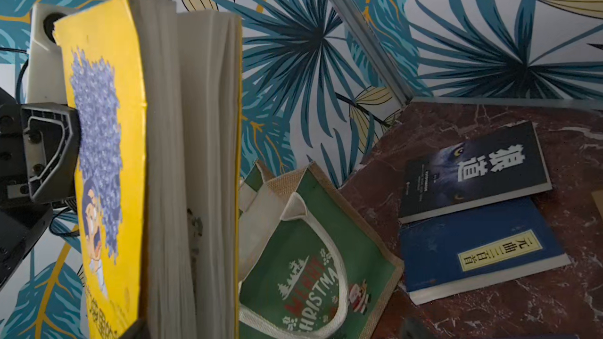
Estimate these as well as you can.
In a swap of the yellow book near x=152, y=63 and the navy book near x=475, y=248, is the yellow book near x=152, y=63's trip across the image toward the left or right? Right
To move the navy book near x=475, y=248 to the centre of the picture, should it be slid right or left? Left
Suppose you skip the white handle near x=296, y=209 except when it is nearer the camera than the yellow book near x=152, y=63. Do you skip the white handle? Yes
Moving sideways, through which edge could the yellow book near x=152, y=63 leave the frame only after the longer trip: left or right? Right
